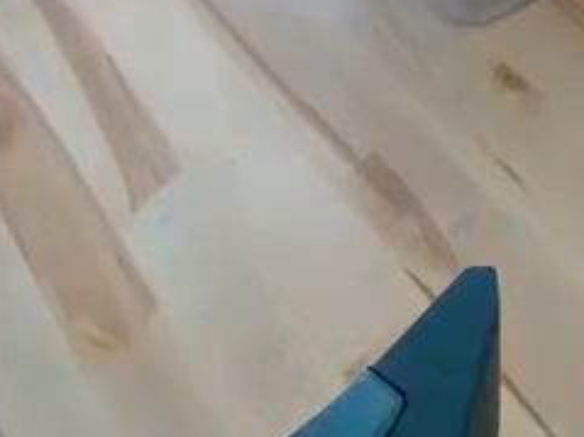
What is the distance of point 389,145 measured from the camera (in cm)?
33.5

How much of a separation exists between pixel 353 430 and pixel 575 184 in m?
0.249

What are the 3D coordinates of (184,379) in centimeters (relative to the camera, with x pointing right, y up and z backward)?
(-4.1, -6.5, -34.5)

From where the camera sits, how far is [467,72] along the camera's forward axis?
0.328 meters

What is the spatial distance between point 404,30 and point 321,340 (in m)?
0.141

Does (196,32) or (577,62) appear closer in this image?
(577,62)

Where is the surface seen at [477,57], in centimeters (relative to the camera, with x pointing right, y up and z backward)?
(7.8, 6.9, -32.9)

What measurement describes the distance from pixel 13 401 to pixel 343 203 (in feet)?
0.555

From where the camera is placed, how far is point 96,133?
42.0cm

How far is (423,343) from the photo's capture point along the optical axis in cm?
8.0

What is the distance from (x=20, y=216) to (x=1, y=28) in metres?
0.126

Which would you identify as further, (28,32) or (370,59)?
(28,32)

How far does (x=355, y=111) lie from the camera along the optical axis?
35.0 centimetres

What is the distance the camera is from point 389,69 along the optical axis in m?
0.349

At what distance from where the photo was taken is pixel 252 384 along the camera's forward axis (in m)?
0.329

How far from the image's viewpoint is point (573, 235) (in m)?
0.283

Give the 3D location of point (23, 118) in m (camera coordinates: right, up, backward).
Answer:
(-0.134, 0.052, -0.450)

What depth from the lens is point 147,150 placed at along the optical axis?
0.400m

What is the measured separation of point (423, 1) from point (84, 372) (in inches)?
8.60

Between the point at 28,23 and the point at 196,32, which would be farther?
the point at 28,23

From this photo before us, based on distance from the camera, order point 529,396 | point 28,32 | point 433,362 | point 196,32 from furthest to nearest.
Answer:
point 28,32 → point 196,32 → point 529,396 → point 433,362

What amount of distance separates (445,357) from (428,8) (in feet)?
0.978

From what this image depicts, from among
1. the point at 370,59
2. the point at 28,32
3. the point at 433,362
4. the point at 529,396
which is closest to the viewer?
the point at 433,362
